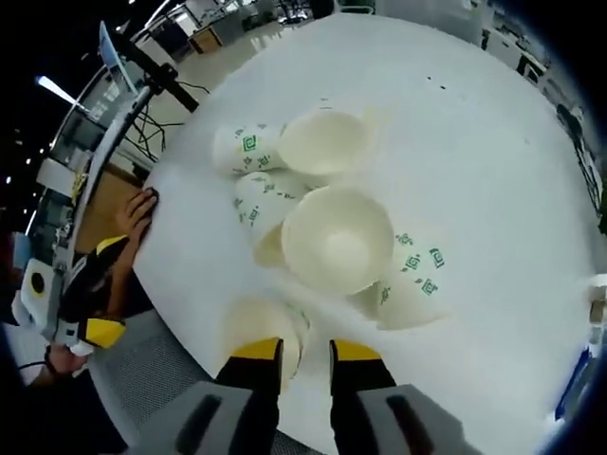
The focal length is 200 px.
Could you tell me how far apart the surface at <350, 300> and the surface at <471, 281> really are?
14.0 cm.
Could you tell me how far apart the surface at <196, 201> and the surface at <356, 191> really are?
25.4 cm.
Could you tell me how far apart the surface at <215, 205> and the surface at <157, 291> really are?
18.4 cm.
For this image, determine the depth of the surface at <157, 291>.
26.5 cm.
